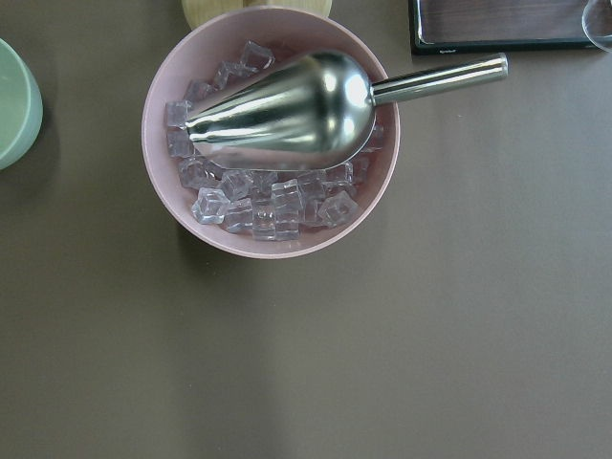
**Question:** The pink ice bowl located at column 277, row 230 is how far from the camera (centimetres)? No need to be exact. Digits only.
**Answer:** 38

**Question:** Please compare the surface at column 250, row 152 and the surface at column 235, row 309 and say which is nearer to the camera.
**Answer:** surface at column 250, row 152

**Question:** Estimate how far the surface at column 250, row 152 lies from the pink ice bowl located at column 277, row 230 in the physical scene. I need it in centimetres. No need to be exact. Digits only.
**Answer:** 7

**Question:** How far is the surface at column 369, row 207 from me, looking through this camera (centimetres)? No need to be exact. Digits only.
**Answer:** 34

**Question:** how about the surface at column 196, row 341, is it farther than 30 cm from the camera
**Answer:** Yes

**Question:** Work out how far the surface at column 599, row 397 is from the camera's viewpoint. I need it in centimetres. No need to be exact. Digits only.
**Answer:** 42

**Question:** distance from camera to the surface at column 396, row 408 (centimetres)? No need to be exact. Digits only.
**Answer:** 42

